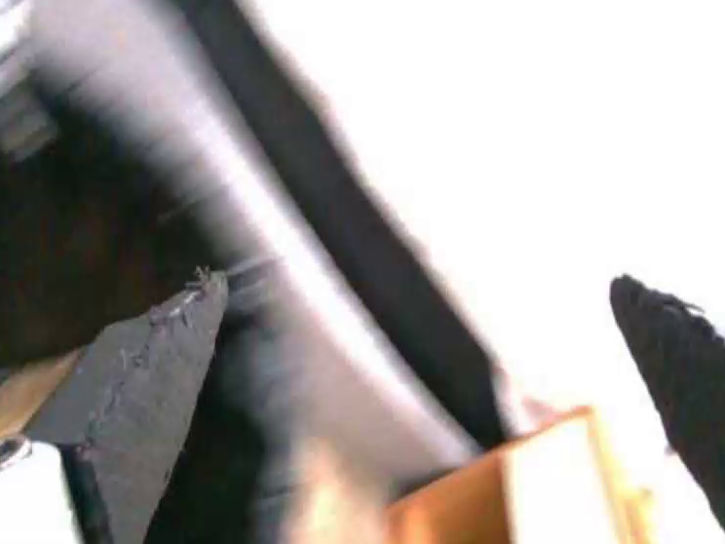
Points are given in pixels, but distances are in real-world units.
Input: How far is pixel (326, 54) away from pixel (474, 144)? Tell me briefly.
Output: About 0.202 metres, straight-line.
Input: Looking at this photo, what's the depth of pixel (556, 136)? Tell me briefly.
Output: Its depth is about 0.620 metres.
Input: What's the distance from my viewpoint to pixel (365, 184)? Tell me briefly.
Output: Approximately 0.631 metres.
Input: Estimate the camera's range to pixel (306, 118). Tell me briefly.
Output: 0.594 metres or so.
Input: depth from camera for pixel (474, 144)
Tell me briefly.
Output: Its depth is about 0.605 metres.
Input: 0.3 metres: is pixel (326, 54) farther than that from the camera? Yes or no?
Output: yes
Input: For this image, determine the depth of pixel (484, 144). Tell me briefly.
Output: Approximately 0.607 metres.
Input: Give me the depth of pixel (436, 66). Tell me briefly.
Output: Roughly 0.569 metres from the viewpoint.
